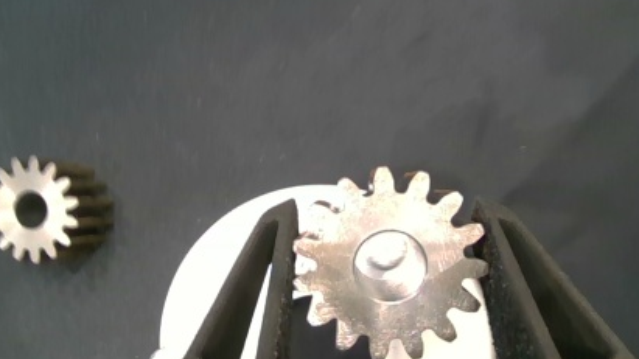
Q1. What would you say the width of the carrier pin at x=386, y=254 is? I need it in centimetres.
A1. Around 1.5 centimetres

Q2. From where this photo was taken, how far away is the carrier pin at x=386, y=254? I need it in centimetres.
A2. Around 10.9 centimetres

